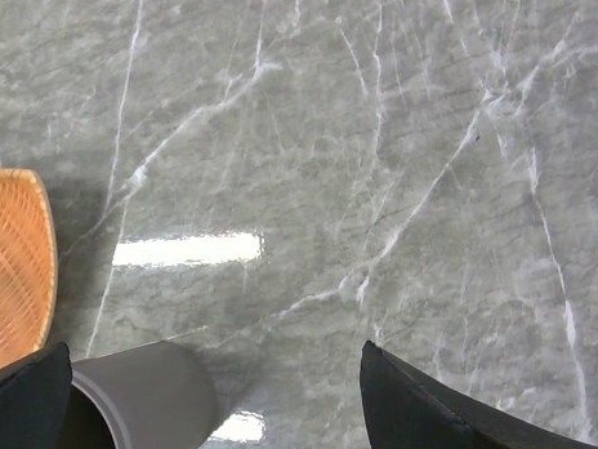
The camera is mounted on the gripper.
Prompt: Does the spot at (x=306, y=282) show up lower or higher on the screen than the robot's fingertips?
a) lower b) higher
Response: b) higher

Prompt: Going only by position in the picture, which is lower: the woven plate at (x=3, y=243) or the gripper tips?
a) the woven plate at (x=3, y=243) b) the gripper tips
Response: b) the gripper tips

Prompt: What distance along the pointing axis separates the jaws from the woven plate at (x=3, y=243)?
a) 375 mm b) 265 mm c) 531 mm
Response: b) 265 mm

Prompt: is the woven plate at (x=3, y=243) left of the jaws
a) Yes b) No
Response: a) Yes

